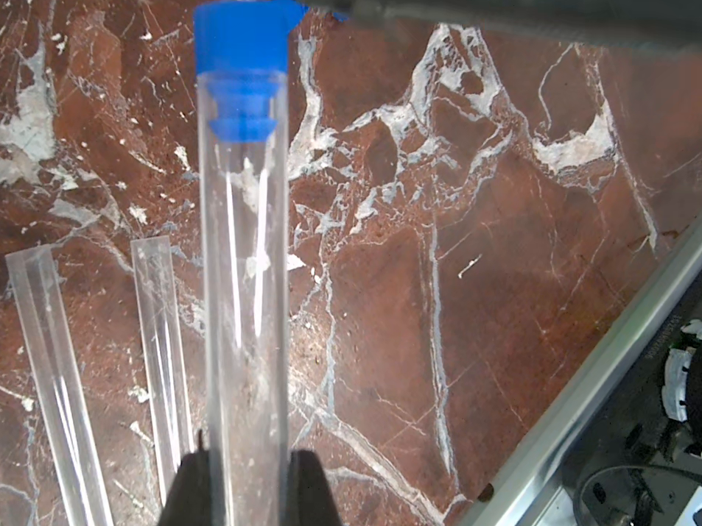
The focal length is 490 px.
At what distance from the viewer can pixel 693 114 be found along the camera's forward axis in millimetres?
353

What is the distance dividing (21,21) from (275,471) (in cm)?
18.0

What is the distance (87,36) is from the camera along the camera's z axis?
0.17 metres

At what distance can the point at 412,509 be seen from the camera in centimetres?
25.8

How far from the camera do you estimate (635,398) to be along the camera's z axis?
31.3 centimetres

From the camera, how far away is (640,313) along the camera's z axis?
1.079ft

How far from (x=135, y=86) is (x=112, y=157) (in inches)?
1.16

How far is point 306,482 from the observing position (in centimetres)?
8.7

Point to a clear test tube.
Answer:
[249, 294]

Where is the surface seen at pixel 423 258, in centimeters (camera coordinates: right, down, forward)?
(3.3, -0.3, 25.6)

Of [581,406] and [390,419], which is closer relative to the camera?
[390,419]

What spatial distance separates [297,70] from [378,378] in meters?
0.14

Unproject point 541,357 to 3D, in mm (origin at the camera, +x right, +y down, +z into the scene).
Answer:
(96, 44, 295)

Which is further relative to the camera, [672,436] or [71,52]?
[672,436]

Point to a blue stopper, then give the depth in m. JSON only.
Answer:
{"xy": [240, 45], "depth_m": 0.071}

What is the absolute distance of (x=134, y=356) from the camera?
0.624ft

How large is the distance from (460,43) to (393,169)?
0.08m

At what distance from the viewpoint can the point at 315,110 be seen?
225 mm

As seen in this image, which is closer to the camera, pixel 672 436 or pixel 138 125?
pixel 138 125
